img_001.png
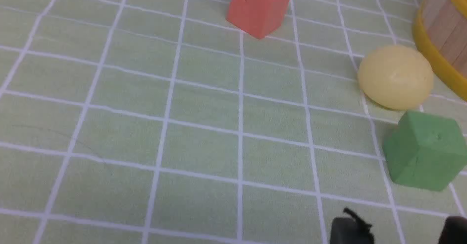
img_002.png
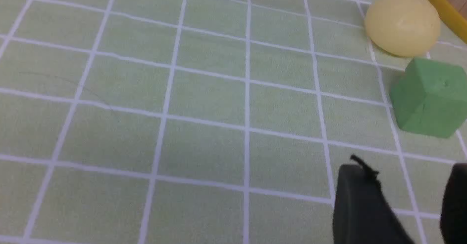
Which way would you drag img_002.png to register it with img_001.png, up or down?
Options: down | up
down

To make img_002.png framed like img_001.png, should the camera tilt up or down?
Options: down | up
up

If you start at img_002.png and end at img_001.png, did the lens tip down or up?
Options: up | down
up

